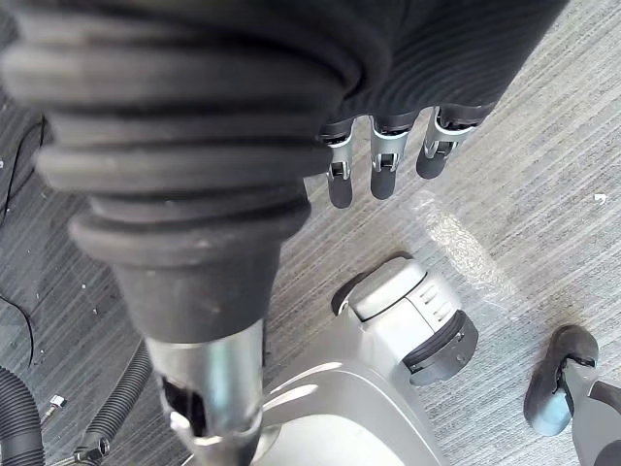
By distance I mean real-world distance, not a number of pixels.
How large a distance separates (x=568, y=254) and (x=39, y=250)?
1.268 metres

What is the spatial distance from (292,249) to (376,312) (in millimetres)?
389

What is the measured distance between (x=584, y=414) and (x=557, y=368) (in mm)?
143

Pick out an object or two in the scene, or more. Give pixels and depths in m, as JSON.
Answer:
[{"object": "floor", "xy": [523, 194], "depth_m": 0.518}]

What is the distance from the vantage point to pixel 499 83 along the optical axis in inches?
3.55

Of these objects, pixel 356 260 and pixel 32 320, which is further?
pixel 32 320

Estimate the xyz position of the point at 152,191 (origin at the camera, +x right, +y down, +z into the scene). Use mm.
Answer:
(-24, -9, 47)

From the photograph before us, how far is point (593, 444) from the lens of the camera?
299 millimetres

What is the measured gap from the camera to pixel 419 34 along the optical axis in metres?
0.064

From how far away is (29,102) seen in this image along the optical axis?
0.043m

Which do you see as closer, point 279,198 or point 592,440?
point 279,198

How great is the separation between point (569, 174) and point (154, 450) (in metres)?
1.095

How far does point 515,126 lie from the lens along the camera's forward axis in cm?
51.5

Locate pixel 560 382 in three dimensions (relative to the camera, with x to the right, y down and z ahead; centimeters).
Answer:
(40.4, 21.6, 45.7)

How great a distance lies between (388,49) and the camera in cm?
6.2

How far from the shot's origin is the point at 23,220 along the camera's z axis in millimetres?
854

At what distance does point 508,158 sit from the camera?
1.709 feet

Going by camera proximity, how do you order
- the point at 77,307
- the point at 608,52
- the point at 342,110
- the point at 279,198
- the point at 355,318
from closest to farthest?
the point at 279,198 < the point at 342,110 < the point at 355,318 < the point at 608,52 < the point at 77,307
